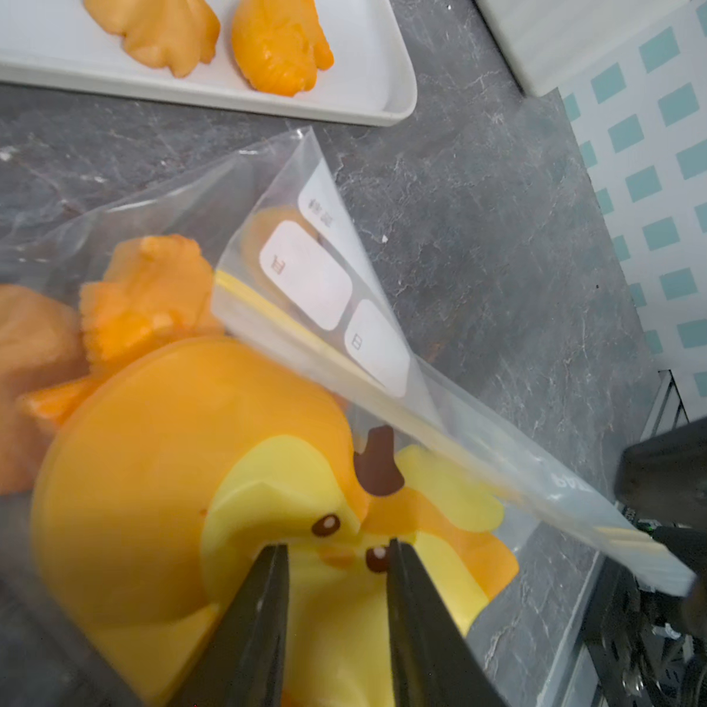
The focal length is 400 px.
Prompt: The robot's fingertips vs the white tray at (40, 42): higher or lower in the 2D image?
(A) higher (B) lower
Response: B

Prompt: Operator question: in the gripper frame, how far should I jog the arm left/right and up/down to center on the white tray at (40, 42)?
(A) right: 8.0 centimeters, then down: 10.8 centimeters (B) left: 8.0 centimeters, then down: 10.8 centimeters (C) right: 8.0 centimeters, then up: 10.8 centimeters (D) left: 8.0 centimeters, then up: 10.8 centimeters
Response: D

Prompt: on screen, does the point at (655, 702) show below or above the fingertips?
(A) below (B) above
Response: A

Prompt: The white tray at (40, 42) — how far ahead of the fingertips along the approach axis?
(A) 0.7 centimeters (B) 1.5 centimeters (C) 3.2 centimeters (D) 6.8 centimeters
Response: D

